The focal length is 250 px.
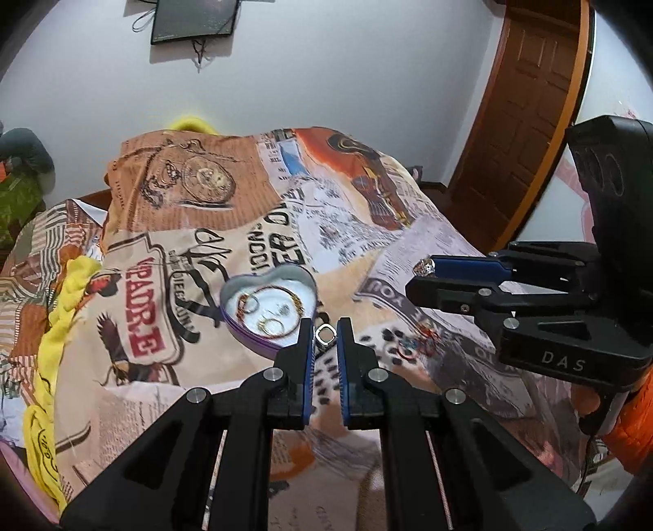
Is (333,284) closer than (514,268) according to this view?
No

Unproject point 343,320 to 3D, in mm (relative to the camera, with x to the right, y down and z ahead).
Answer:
(8, 28, 119)

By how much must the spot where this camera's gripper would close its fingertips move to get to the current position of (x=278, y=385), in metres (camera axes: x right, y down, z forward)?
(-0.016, 0.006, -0.056)

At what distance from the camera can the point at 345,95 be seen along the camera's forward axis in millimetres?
1236

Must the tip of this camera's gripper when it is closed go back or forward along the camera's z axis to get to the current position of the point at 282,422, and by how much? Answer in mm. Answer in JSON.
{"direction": "back", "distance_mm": 65}

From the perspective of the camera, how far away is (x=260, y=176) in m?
0.575

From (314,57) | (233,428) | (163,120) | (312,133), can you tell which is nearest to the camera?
(233,428)

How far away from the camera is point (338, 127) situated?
1.385 meters

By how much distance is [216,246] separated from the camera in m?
0.359

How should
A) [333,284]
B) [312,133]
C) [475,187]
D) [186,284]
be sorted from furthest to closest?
[475,187], [312,133], [333,284], [186,284]

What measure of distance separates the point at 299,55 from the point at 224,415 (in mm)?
1448

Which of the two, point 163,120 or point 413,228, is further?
point 163,120

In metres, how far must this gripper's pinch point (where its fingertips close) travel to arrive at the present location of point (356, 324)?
0.108

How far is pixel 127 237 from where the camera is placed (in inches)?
13.41

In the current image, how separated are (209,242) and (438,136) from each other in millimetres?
1997

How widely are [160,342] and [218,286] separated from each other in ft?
0.306

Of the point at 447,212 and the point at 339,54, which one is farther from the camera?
the point at 447,212

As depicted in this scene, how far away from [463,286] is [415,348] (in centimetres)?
12.0

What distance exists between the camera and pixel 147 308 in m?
0.211

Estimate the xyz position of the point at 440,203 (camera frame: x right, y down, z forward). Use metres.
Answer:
(1.005, -0.526, 2.016)

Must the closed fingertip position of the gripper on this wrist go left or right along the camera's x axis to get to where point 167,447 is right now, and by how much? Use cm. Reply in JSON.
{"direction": "left", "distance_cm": 4.4}

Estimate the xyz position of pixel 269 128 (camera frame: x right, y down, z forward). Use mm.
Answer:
(-321, -745, 1225)

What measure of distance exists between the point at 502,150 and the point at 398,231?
179.3 cm

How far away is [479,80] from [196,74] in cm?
206.4

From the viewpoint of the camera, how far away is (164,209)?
38.6 centimetres

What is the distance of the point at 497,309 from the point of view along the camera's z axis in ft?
0.302

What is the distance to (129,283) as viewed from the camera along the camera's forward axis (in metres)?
0.225
